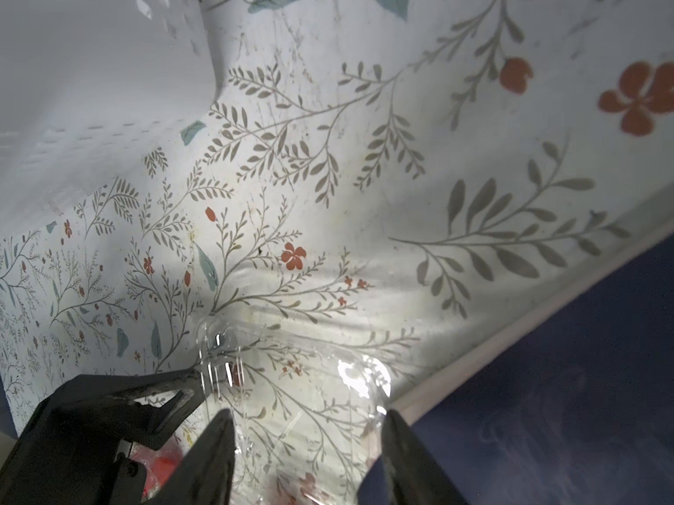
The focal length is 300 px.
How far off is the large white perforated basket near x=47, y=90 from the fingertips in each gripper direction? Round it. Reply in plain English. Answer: Move the gripper 3 inches left, 4 inches up and 1 inch forward.
